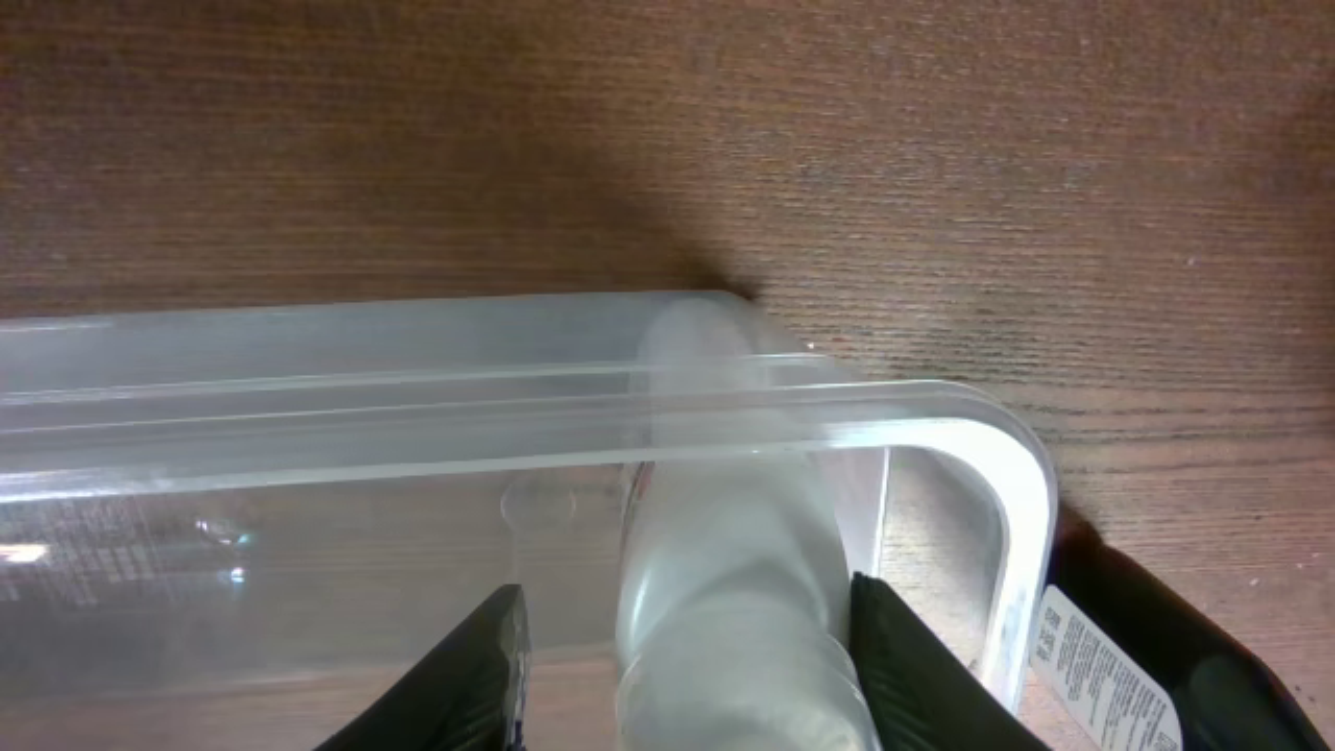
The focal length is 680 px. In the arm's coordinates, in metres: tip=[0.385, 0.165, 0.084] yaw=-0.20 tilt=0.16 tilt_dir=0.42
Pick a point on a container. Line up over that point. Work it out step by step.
Container: at (295, 472)
Going straight down, the gripper lands at: (617, 390)
Offset right in the picture ≈ -0.042 m
Offset up in the picture ≈ 0.029 m, ignoring height (the point only appears below the landing spot because of the viewpoint)
Picture right, in the arm's axes = (cos(yaw), sin(yaw)) = (cos(-0.20), sin(-0.20)) = (0.980, -0.199)
Picture up, in the arm's axes = (-sin(yaw), cos(yaw)) = (0.199, 0.980)
Move = offset right × picture right + offset up × picture up = -0.042 × (0.980, -0.199) + 0.029 × (0.199, 0.980) = (-0.035, 0.037) m
New position = tip + move = (0.385, 0.165) + (-0.035, 0.037) = (0.350, 0.202) m
Length of the move = √((-0.035)² + 0.037²) = 0.051 m
Lined up already (within 0.02 m)? 0.051 ≥ 0.02, so no
